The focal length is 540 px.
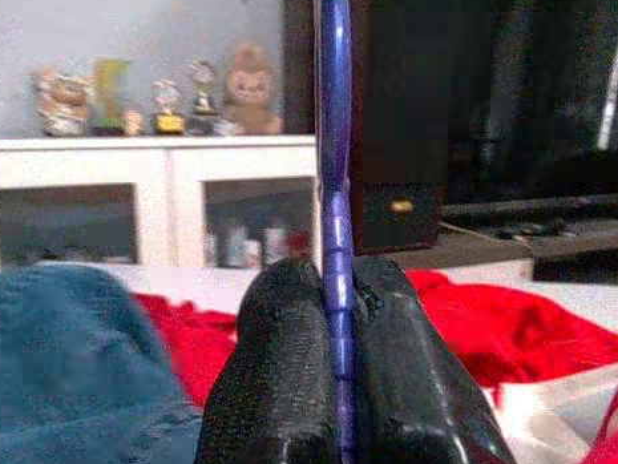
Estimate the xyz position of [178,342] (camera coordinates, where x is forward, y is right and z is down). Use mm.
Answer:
(377, -93, 79)

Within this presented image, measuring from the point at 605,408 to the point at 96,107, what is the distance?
116.7 centimetres

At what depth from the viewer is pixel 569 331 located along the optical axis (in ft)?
1.25

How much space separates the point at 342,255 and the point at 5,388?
9.61 inches

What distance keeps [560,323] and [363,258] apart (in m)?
0.34

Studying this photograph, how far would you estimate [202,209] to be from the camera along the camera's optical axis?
1.01 metres

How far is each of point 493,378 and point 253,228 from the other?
2.525ft

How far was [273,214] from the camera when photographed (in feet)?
3.54

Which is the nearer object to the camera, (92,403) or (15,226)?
(92,403)

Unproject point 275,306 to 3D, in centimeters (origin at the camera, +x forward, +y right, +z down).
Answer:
(7.8, -0.5, 1.1)

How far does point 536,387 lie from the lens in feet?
0.86

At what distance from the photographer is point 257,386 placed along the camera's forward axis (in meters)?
0.06

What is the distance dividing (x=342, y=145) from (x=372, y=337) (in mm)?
32

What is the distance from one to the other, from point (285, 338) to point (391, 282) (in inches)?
0.85

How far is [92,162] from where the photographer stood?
906 mm

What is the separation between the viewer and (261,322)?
76mm

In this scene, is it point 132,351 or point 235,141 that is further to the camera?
point 235,141

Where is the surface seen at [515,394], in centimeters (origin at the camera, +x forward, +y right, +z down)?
(26.2, 9.9, 7.8)

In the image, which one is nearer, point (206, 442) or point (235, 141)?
point (206, 442)

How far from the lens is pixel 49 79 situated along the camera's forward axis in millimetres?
1142

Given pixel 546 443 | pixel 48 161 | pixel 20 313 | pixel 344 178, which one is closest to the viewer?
pixel 344 178

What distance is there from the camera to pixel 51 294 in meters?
0.30

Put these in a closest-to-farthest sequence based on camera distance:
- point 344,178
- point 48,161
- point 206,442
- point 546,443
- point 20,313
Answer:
point 206,442 → point 344,178 → point 546,443 → point 20,313 → point 48,161
